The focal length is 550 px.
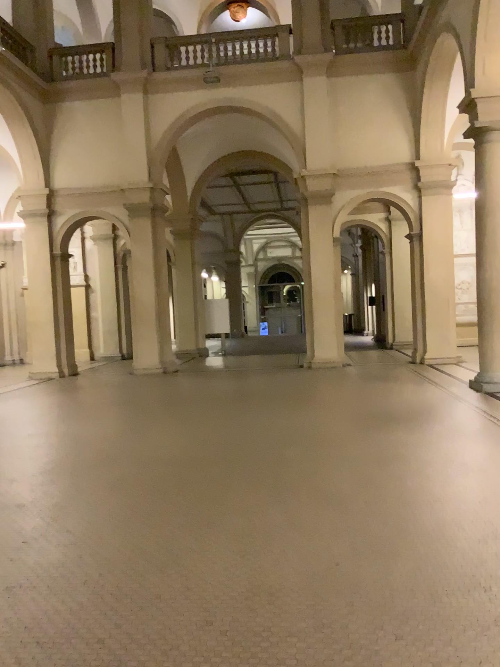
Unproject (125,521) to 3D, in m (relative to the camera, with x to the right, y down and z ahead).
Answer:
(-0.87, 1.37, 3.89)

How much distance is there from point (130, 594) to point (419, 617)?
1.44 m

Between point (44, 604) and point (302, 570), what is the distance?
1356mm

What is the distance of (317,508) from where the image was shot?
3.97 m

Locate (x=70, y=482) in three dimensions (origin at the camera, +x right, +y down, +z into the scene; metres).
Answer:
(-1.54, 1.34, 4.77)

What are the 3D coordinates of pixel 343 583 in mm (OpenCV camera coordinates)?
(496, 1344, 2896)

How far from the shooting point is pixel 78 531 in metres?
3.73

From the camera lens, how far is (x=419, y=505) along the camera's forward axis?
3936 mm

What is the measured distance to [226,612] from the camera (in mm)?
2668

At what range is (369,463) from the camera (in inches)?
194

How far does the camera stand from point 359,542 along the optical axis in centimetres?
339

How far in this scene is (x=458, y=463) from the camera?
4.80 metres

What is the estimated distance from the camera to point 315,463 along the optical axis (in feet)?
16.4

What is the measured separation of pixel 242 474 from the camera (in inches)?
190
